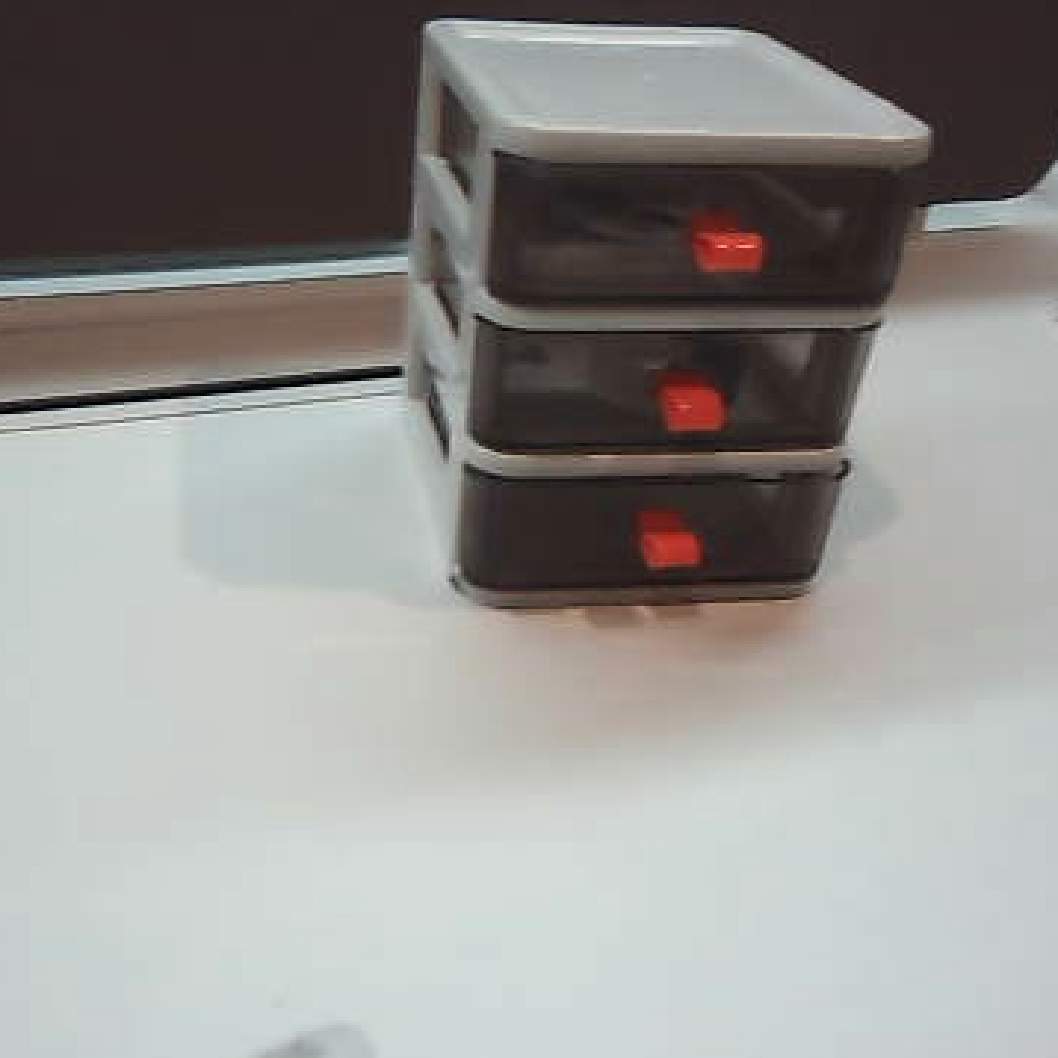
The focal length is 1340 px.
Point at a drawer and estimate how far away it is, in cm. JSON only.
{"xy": [734, 530], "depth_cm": 45.7}
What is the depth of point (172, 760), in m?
0.380
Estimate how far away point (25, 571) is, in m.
0.460
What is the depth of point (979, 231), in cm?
87.9
